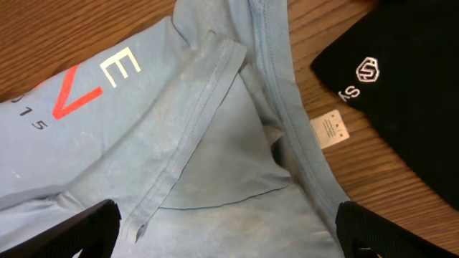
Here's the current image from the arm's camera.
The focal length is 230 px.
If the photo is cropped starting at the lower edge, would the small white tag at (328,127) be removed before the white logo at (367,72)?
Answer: yes
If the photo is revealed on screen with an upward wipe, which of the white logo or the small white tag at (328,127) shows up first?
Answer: the small white tag
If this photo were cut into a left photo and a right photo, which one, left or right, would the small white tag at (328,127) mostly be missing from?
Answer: left
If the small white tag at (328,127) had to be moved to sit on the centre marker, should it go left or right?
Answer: left
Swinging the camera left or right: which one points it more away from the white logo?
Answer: left
